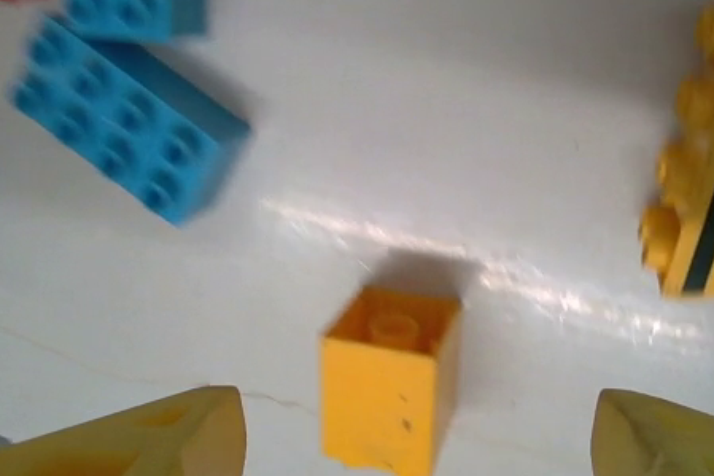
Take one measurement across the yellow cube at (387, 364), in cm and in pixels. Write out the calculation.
True size ≈ 5.0 cm
Opposite edges: (373, 468), (399, 288)
Size in the image = √((399 − 373)² + (468 − 288)²) = 182 px
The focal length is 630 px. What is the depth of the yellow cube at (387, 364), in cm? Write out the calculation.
Distance = focal length × true size / size in the image = 630 × 5.0 / 182 = 17.3 cm
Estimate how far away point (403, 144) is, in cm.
17.4
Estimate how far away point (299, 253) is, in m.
0.194
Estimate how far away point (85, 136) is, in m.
0.177
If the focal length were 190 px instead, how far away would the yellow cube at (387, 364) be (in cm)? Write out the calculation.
Distance = focal length × true size / size in the image = 190 × 5.0 / 182 = 5.2 cm
